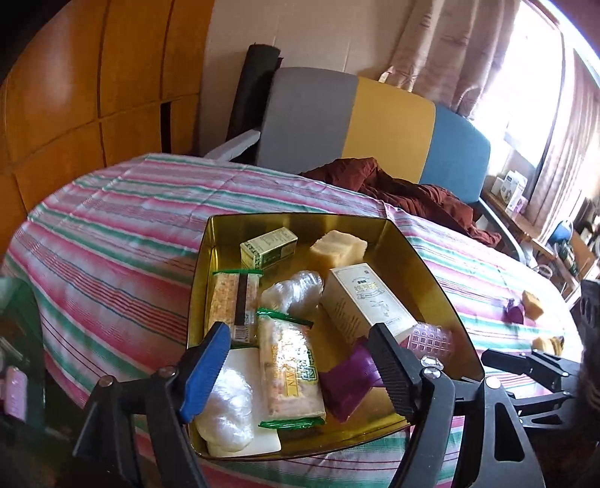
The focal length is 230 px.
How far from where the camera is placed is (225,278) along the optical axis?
25.2 centimetres

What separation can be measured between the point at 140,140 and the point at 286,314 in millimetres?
1030

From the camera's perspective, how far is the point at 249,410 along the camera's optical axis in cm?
14.0

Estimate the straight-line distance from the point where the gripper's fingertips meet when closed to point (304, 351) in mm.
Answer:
80

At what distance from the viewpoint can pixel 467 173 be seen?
0.843 meters

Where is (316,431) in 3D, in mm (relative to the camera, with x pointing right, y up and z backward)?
(16, -152, -164)

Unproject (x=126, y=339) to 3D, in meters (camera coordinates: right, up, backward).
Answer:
(-0.187, -0.085, -0.189)

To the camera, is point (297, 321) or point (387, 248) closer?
point (297, 321)

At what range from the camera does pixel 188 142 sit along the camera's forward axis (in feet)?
3.571

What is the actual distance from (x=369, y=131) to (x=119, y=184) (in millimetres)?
945

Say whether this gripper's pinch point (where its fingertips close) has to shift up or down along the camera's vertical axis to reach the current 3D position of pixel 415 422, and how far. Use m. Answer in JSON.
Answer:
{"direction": "down", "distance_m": 0.021}

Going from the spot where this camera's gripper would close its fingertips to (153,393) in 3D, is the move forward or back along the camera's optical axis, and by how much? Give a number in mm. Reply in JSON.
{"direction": "back", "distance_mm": 73}

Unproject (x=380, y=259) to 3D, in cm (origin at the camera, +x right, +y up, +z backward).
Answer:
(13.3, 0.3, -35.6)

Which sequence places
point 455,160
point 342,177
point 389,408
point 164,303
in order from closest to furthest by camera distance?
point 389,408 < point 164,303 < point 342,177 < point 455,160

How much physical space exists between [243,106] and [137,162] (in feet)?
2.098

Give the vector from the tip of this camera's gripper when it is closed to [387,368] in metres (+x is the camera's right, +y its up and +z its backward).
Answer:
(0.039, -0.012, 0.044)

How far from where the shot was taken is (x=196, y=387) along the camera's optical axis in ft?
0.231

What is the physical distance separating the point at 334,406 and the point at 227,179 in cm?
48.0

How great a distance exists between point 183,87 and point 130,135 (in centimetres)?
43.5

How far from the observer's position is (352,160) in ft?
2.058

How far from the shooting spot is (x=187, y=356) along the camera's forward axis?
81 millimetres

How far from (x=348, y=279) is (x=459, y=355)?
0.163 meters

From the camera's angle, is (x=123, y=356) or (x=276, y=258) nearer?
(x=123, y=356)

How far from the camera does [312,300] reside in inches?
9.78

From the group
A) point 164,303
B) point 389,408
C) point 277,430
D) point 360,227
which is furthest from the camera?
point 360,227

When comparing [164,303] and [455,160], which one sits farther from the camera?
[455,160]

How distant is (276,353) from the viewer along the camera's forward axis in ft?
0.598
